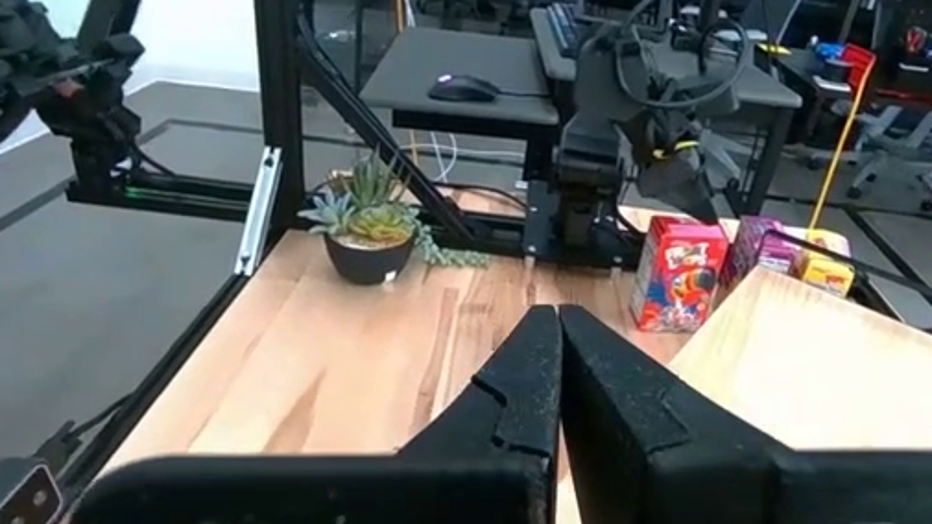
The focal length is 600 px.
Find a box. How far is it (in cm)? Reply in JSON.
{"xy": [681, 262], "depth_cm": 62.2}
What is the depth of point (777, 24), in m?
3.163
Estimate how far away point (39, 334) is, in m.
1.729
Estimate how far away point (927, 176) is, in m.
3.537
